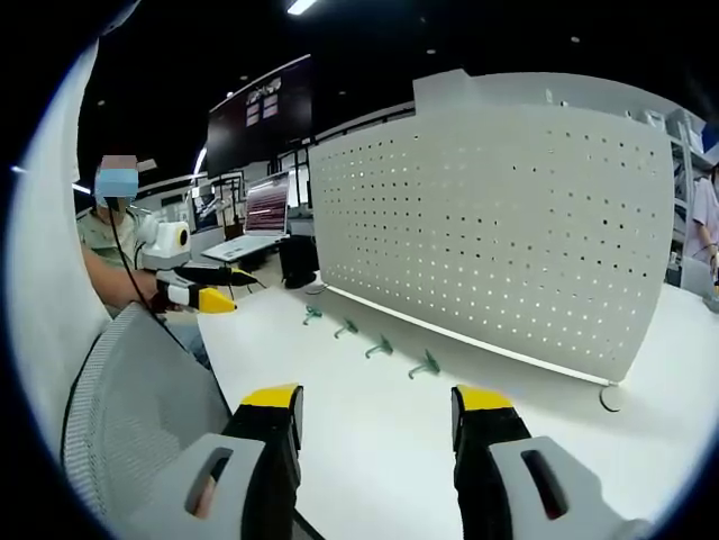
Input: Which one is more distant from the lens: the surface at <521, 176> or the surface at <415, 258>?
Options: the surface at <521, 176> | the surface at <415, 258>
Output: the surface at <415, 258>
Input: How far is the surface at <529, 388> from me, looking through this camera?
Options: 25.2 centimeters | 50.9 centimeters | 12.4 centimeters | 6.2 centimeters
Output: 25.2 centimeters
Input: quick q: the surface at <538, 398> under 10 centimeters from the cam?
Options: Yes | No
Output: No
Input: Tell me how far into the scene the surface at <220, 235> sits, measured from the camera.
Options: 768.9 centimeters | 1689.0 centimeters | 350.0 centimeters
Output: 350.0 centimeters
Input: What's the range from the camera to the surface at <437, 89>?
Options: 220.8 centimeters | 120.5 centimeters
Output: 220.8 centimeters
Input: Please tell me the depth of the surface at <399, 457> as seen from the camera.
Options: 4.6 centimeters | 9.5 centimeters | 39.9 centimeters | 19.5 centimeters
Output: 19.5 centimeters
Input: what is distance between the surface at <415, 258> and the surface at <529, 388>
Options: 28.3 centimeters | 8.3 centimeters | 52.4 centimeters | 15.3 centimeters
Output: 28.3 centimeters
